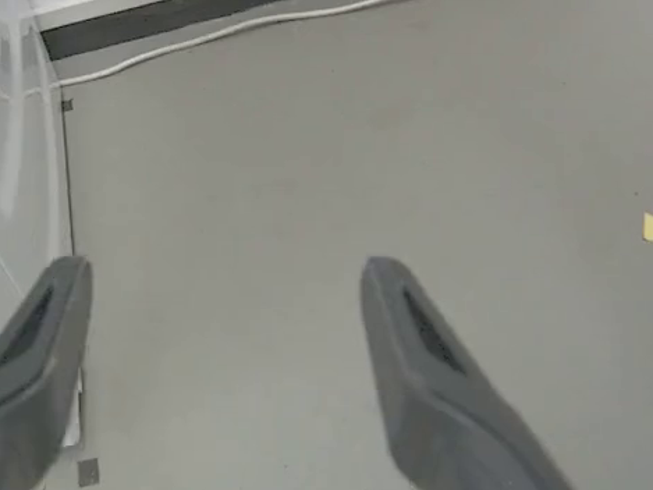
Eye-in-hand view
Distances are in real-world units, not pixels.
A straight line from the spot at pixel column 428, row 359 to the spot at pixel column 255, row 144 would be 24.8 inches long.
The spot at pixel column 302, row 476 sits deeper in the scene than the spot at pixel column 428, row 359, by 15.9 inches.
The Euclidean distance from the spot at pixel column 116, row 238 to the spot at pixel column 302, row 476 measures 11.4 inches.
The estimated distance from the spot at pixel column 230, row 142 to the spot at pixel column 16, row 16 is 9.8 inches.
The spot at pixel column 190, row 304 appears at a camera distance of 23.2 inches.
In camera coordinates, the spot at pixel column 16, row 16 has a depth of 24.7 inches.
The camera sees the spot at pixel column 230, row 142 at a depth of 27.9 inches.
